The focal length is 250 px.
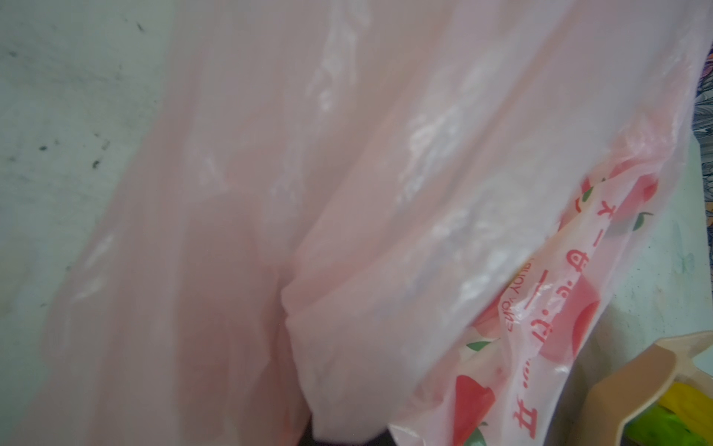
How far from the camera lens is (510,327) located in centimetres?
13.6

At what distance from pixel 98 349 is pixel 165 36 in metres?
0.117

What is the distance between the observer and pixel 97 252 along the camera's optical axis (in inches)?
3.55

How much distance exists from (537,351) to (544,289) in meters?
0.034

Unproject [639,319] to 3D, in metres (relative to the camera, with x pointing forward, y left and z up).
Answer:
(0.300, -0.349, -0.116)

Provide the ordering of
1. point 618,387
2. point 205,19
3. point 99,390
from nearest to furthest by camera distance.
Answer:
1. point 99,390
2. point 205,19
3. point 618,387

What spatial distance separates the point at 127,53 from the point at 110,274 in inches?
3.18

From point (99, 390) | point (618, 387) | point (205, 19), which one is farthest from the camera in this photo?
point (618, 387)

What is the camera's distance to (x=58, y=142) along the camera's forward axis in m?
0.089

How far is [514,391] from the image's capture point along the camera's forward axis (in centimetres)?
11.5

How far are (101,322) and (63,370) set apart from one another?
16mm

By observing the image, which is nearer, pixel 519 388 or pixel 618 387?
pixel 519 388

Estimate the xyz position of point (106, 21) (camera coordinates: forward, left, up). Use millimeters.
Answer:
(98, 95, 71)

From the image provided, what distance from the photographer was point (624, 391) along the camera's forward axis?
0.152 meters

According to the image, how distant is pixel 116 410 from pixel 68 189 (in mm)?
75

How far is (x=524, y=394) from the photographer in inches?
4.52

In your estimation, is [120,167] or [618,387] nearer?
[120,167]

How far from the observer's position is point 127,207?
95 millimetres

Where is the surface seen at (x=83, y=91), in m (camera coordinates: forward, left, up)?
(0.093, 0.098, 0.043)

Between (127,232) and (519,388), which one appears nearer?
(127,232)

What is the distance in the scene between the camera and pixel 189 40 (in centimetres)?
11.0

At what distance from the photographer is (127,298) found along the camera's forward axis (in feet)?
0.306

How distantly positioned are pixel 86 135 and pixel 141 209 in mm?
31
